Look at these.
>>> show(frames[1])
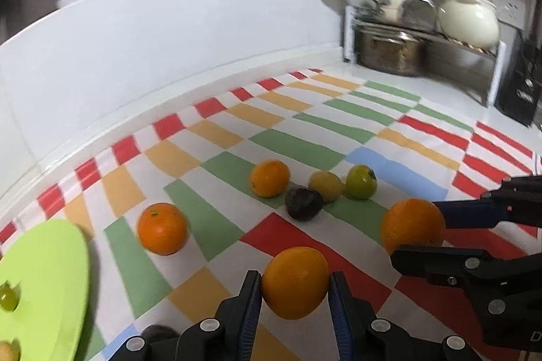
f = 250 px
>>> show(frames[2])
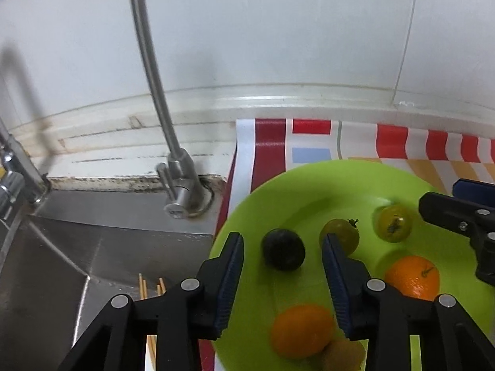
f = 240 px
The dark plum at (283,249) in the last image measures 2.9 cm across.
